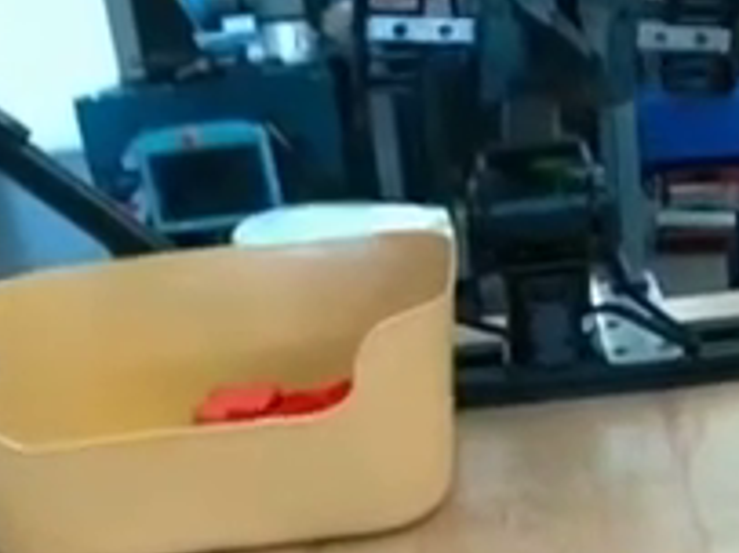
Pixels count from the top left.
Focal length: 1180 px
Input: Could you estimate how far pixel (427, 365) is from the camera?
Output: 57.7 centimeters
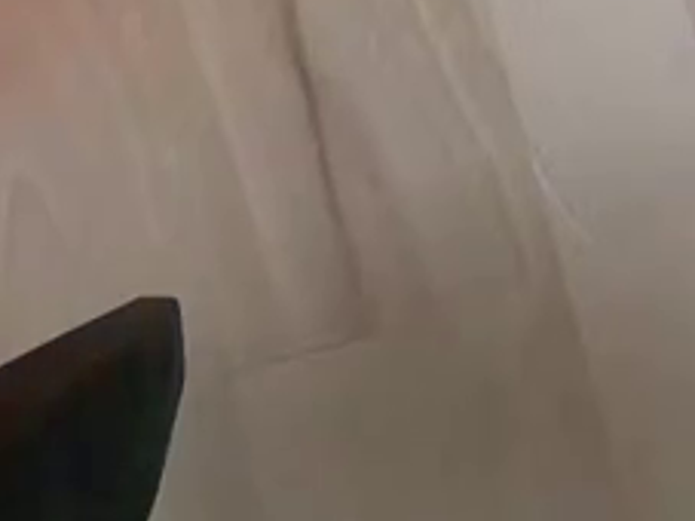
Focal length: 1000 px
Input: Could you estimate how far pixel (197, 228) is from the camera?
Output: 13.8 centimeters
